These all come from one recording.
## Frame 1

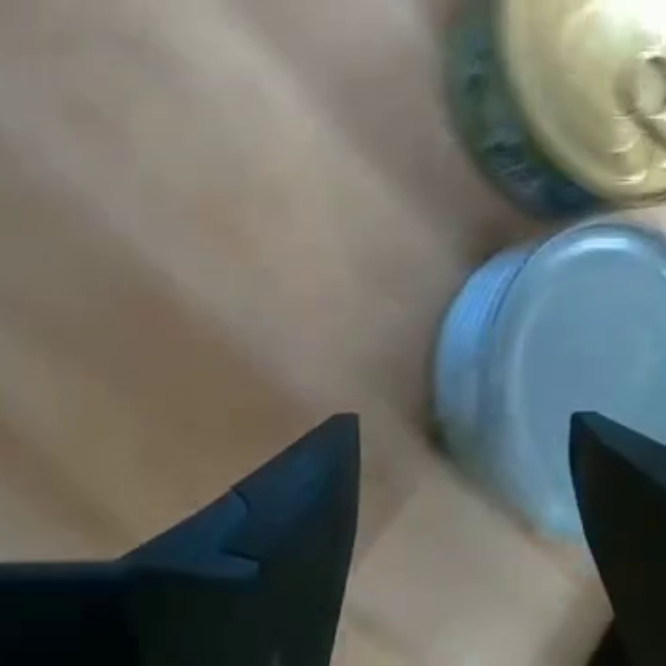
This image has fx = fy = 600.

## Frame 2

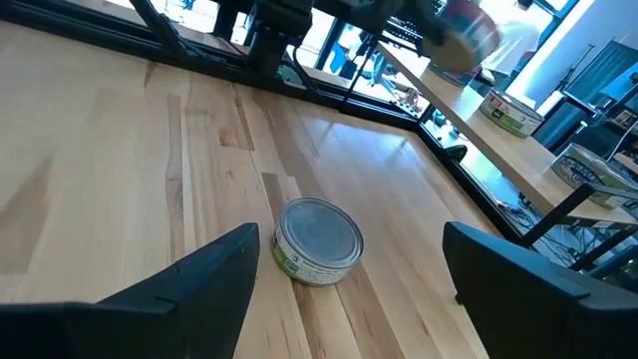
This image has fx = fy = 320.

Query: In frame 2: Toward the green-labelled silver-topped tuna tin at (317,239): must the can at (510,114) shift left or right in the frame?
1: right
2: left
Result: 2
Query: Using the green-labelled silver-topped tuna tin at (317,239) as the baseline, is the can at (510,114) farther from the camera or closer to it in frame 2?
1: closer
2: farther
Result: 2
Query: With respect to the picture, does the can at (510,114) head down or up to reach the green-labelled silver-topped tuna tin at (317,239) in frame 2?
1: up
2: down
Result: 2
